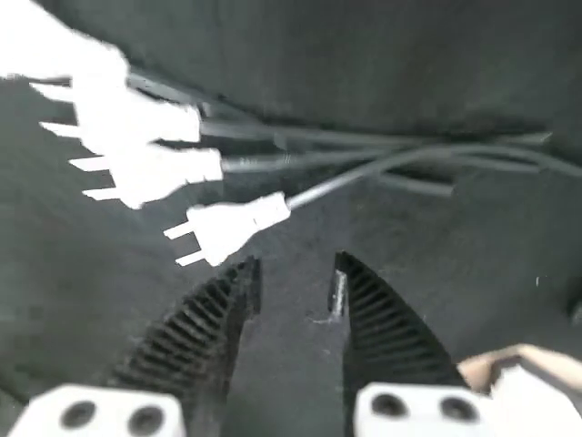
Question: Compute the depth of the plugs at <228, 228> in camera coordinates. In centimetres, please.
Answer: 18.1 cm

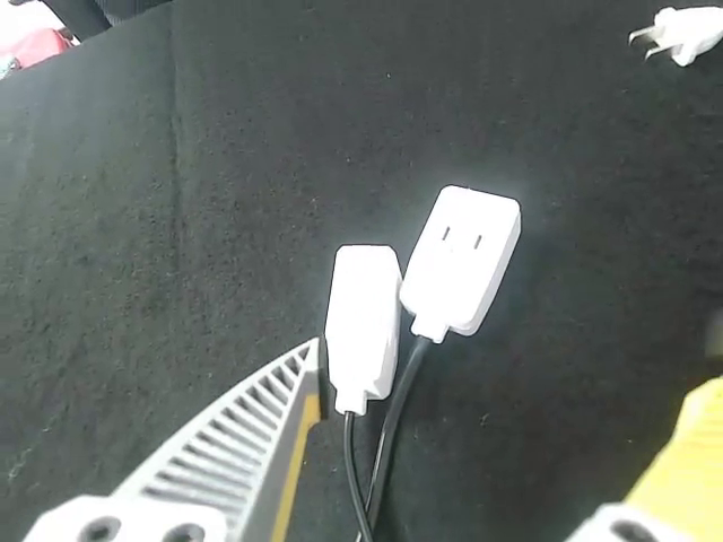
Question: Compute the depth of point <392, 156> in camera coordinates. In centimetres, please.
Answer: 24.3 cm

